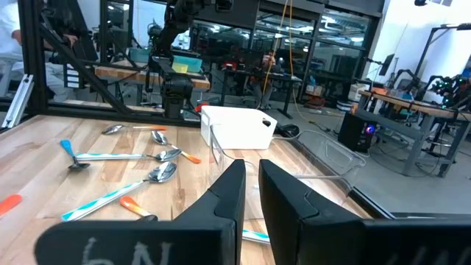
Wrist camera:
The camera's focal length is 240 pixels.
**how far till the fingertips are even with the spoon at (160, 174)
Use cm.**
Estimated 26.7 centimeters.

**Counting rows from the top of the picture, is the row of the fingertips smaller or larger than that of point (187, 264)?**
The row number is smaller for the fingertips.

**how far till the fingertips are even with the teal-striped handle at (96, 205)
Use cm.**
Estimated 16.8 centimeters.

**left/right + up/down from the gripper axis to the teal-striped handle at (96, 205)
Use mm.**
Move the gripper 197 millimeters to the left and 151 millimeters down.

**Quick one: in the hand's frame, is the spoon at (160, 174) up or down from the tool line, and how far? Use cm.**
The TCP, moving up or down in the tool frame to center on the spoon at (160, 174), needs to go 16.1 centimeters down.

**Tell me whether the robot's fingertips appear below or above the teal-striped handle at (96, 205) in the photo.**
In the photo, the robot's fingertips are above the teal-striped handle at (96, 205).

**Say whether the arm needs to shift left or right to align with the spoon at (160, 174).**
For the spoon at (160, 174), it's left.

